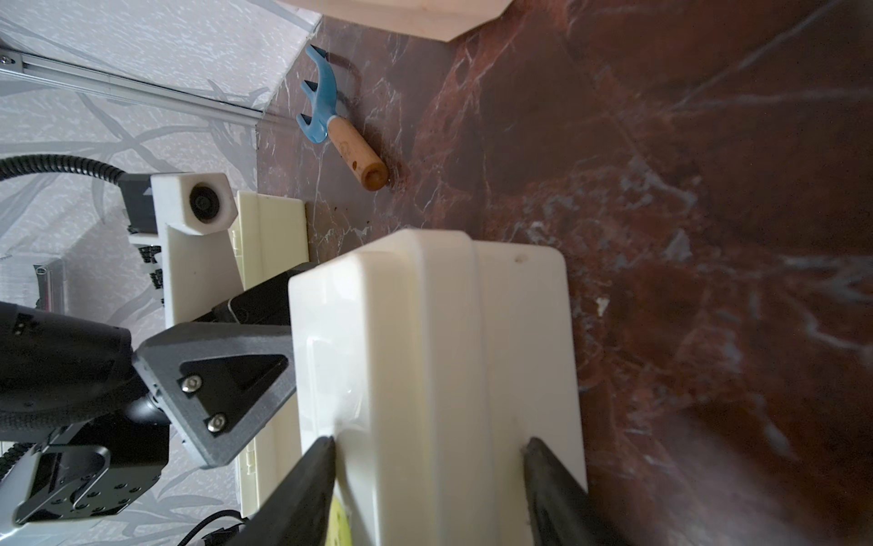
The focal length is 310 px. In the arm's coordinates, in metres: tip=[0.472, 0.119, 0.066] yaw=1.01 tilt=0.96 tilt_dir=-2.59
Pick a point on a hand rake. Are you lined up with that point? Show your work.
Hand rake: pixel (330, 122)
Where the gripper would land, going straight down: (428, 449)
Offset right in the image ≈ -0.194 m
Offset up in the image ≈ 0.155 m
Image right, in the arm's axes = (cos(yaw), sin(yaw)) = (cos(1.01), sin(1.01)) = (0.532, 0.847)
Image up, in the arm's axes = (-sin(yaw), cos(yaw)) = (-0.847, 0.532)
Move = offset right × image right + offset up × image up = -0.194 × (0.532, 0.847) + 0.155 × (-0.847, 0.532) = (-0.234, -0.082) m
New position = tip + move = (0.472, 0.119) + (-0.234, -0.082) = (0.238, 0.037) m
Distance to move = √((-0.234)² + (-0.082)²) = 0.248 m
Lined up (within 0.02 m)? 0.248 ≥ 0.02, so no
